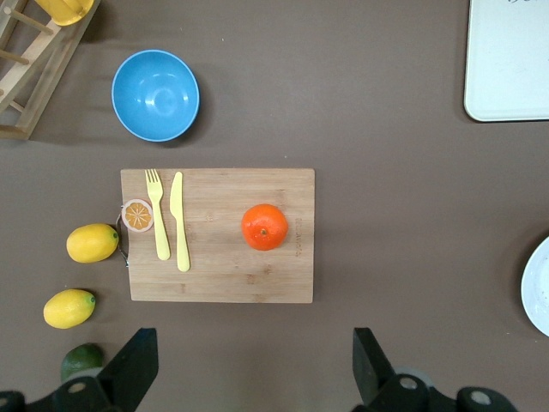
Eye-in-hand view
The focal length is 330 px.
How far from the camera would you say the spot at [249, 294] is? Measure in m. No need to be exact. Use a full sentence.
From the viewpoint of this photo, the spot at [249, 294] is 0.59 m away.
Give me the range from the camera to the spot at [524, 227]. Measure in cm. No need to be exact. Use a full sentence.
In this image, the depth of the spot at [524, 227] is roughly 57 cm.
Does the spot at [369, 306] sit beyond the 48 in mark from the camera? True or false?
False
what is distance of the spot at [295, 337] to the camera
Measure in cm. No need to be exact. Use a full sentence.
The range from the camera to the spot at [295, 337] is 62 cm.
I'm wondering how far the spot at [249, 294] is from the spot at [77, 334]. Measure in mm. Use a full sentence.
The actual distance between the spot at [77, 334] and the spot at [249, 294] is close to 344 mm.
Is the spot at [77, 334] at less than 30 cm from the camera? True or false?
False
